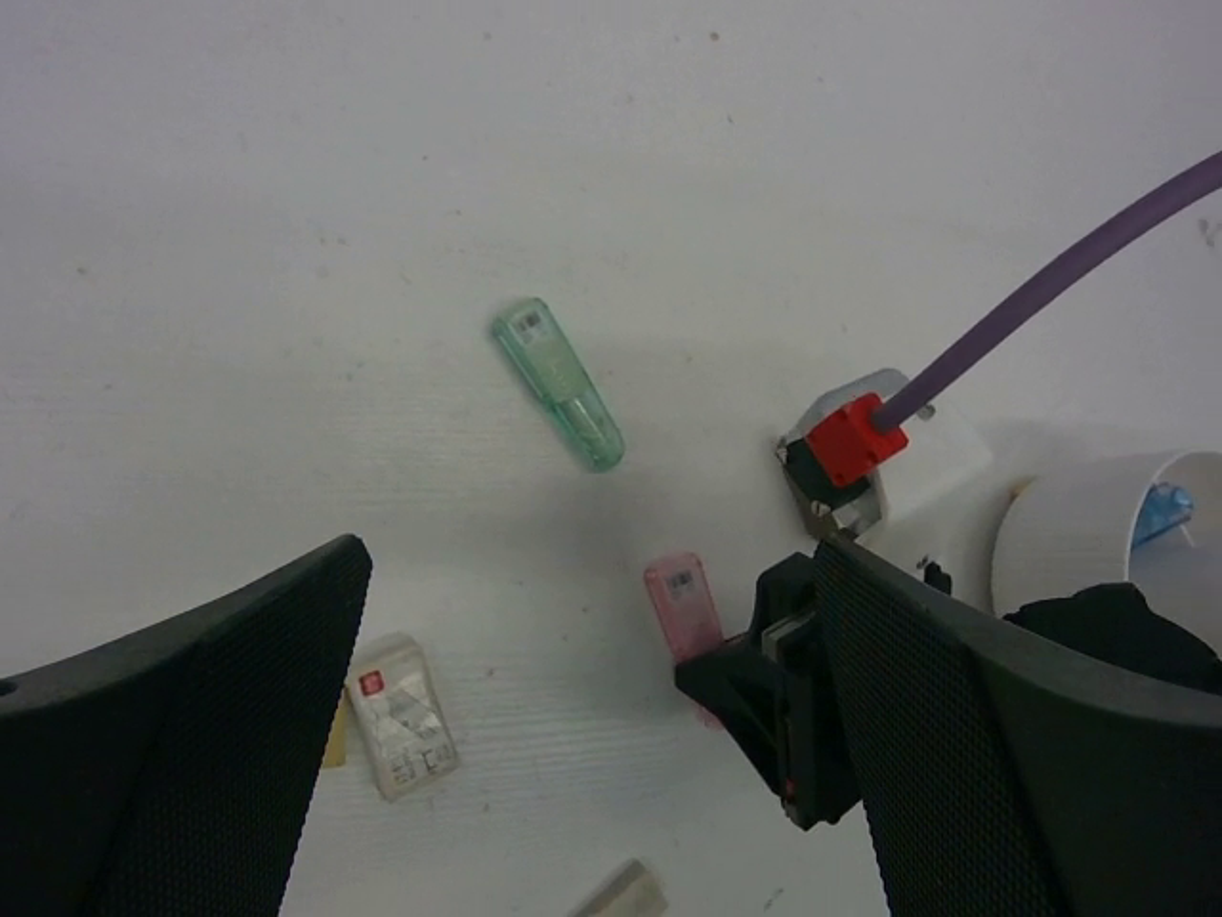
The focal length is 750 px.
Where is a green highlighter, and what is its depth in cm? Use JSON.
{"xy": [527, 333], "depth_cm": 33.0}
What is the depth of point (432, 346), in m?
0.325
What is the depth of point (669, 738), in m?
0.349
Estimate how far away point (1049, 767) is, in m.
0.071
